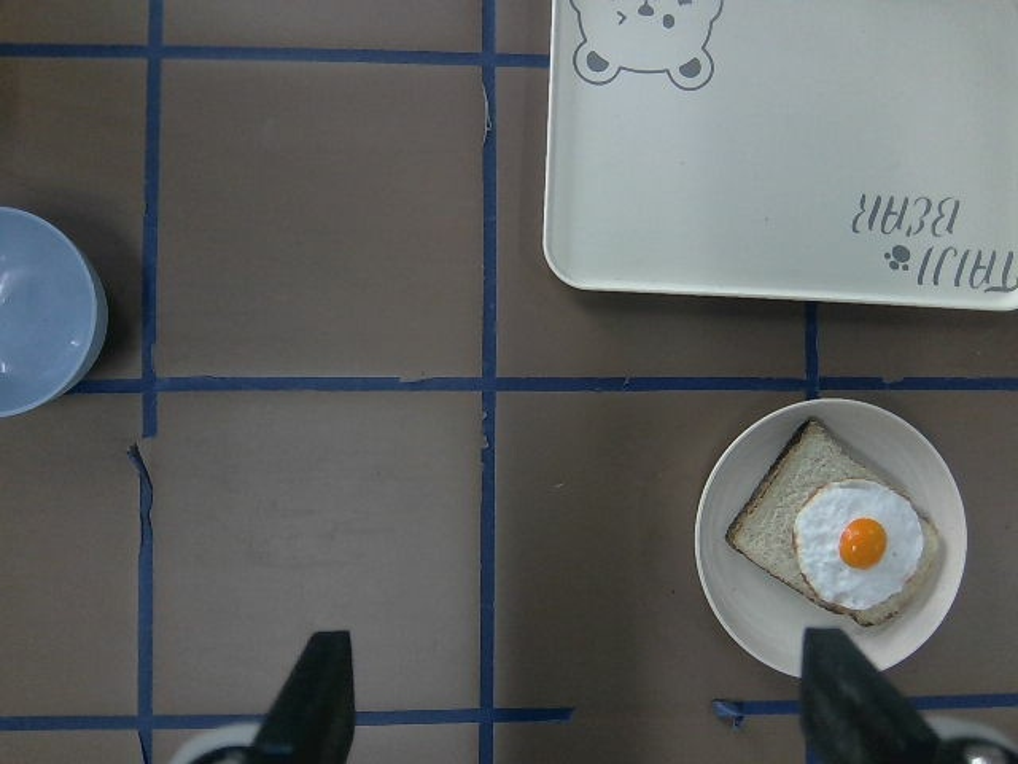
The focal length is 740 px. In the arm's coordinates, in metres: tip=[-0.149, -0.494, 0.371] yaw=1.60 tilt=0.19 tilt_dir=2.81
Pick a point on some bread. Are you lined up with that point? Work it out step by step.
Bread: at (815, 460)
Going straight down, the gripper lands at: (501, 499)
Offset right in the image ~ 0.223 m
Offset up in the image ~ 0.023 m
Image right, in the arm's axes = (cos(yaw), sin(yaw)) = (cos(1.60), sin(1.60)) = (-0.029, 1.000)
Image up, in the arm's axes = (-sin(yaw), cos(yaw)) = (-1.000, -0.029)
Move = offset right * image right + offset up * image up = 0.223 * (-0.029, 1.000) + 0.023 * (-1.000, -0.029) = (-0.029, 0.222) m
Target = tip + move = (-0.149, -0.494) + (-0.029, 0.222) = (-0.178, -0.272) m
Distance to move = sqrt((-0.029)**2 + 0.222**2) = 0.224 m
Lined up (within 0.02 m)? 0.224 >= 0.02, so no
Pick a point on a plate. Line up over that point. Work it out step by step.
Plate: at (765, 616)
Going straight down, the gripper lands at: (501, 499)
Offset right in the image ~ 0.187 m
Offset up in the image ~ -0.089 m
Image right, in the arm's axes = (cos(yaw), sin(yaw)) = (cos(1.60), sin(1.60)) = (-0.029, 1.000)
Image up, in the arm's axes = (-sin(yaw), cos(yaw)) = (-1.000, -0.029)
Move = offset right * image right + offset up * image up = 0.187 * (-0.029, 1.000) + (-0.089) * (-1.000, -0.029) = (0.084, 0.190) m
Target = tip + move = (-0.149, -0.494) + (0.084, 0.190) = (-0.065, -0.304) m
Distance to move = sqrt(0.084**2 + 0.190**2) = 0.208 m
Already lined up (within 0.02 m)? 0.208 >= 0.02, so no
